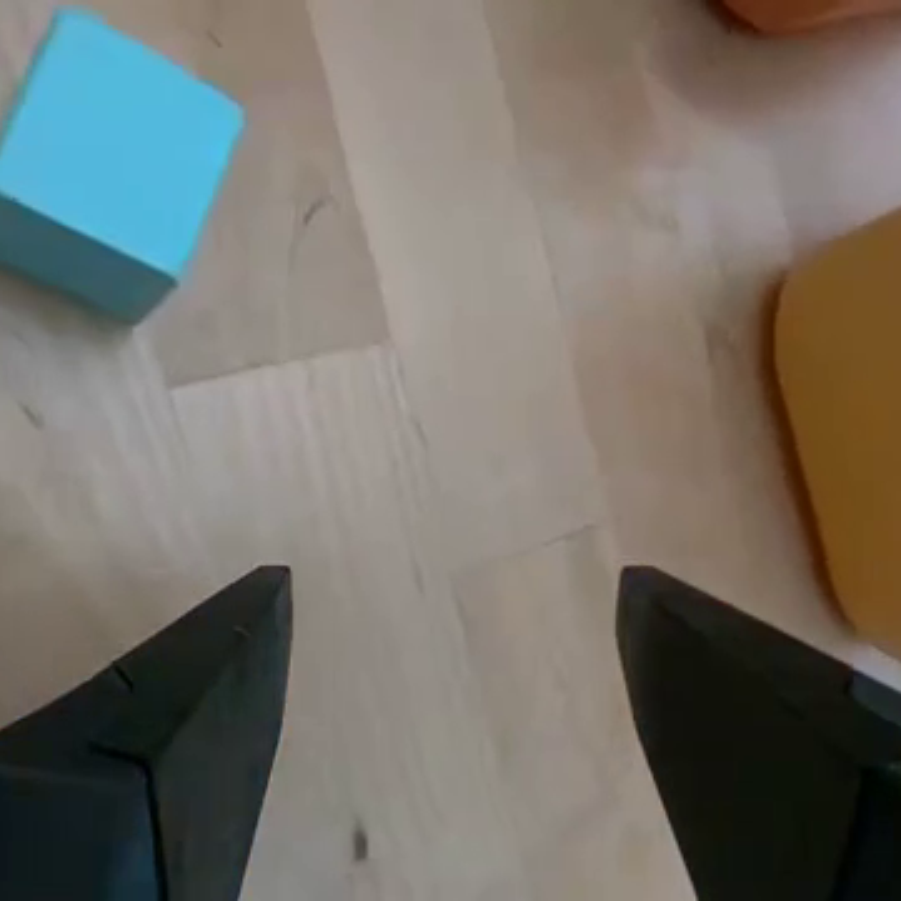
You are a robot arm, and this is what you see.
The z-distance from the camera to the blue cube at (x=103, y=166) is 11.2 centimeters.
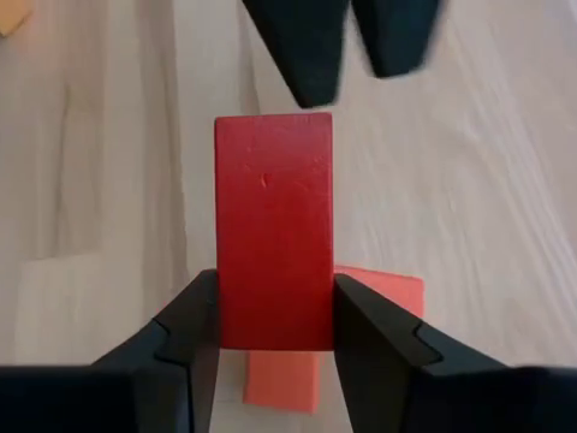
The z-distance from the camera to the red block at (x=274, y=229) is 9.8 centimeters.
